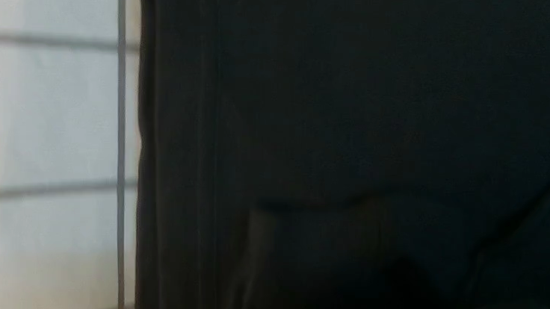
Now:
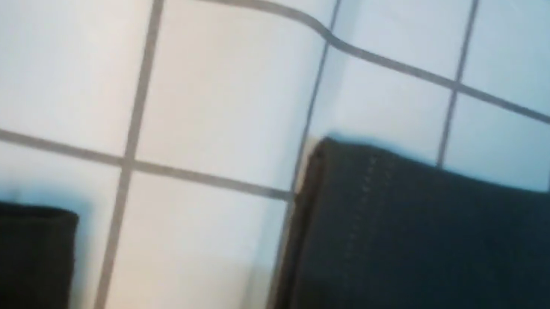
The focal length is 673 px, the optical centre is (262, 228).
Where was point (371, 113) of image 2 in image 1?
out of view
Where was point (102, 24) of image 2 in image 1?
out of view
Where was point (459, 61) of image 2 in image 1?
out of view
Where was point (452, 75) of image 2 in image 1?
out of view
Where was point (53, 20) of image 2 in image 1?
out of view
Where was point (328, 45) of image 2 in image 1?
out of view
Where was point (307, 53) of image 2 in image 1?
out of view
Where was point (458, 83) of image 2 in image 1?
out of view
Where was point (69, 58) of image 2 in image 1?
out of view
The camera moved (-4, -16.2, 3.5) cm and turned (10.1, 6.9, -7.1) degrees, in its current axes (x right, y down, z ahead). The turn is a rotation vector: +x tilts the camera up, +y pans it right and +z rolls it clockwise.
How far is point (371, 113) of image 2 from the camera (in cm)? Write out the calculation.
In image 1: out of view, so can't triangulate
Depth by eye ≈ 17.1 cm
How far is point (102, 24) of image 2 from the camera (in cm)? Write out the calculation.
In image 1: out of view, so can't triangulate
Depth by eye ≈ 13.7 cm
